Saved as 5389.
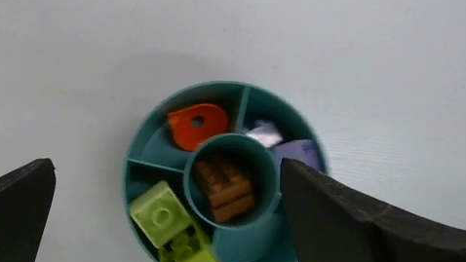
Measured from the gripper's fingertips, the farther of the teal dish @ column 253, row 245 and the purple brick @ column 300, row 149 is the teal dish.
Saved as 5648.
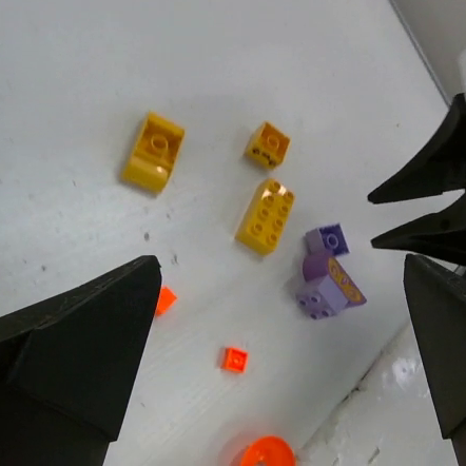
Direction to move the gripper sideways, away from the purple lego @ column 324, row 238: left.
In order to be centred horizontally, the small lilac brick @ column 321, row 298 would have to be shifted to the left.
